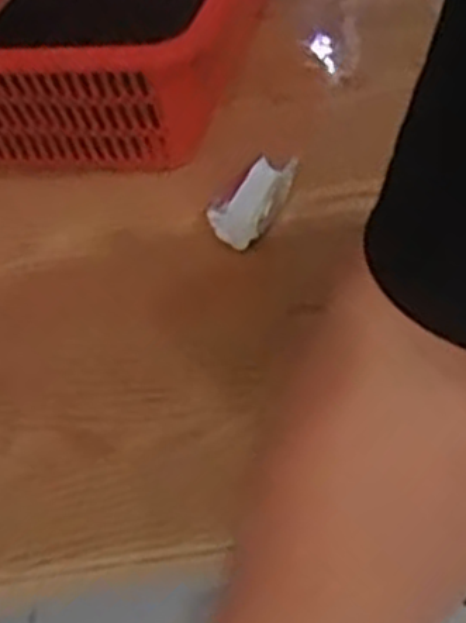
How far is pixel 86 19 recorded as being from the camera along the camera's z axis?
3.208 ft

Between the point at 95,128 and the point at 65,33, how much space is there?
27.4cm

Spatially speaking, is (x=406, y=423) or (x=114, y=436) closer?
(x=406, y=423)

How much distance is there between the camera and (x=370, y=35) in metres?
0.89

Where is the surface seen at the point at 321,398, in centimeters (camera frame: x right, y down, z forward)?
(3.0, 2.9, 35.3)

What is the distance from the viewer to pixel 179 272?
0.68m

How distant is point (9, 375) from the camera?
2.043ft

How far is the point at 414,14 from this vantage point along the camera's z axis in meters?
0.93

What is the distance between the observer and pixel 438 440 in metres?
0.35

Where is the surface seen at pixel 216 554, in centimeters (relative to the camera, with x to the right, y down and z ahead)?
(-0.8, 12.0, 52.8)

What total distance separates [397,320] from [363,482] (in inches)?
2.22

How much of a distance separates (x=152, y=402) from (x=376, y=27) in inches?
17.94

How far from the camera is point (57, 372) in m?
0.62

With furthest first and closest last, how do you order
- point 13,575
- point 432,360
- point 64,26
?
point 64,26, point 13,575, point 432,360

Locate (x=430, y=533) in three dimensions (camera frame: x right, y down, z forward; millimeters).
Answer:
(68, 76, 365)

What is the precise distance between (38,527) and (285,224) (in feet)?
0.89

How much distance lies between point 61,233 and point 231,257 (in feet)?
0.42

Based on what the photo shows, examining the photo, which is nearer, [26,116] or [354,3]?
[26,116]

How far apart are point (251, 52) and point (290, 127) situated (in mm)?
66

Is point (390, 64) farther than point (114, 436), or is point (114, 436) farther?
point (390, 64)

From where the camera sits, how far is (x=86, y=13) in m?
0.98

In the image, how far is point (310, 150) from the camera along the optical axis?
843 mm

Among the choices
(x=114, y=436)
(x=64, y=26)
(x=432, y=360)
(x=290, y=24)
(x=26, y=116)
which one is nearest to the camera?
(x=432, y=360)
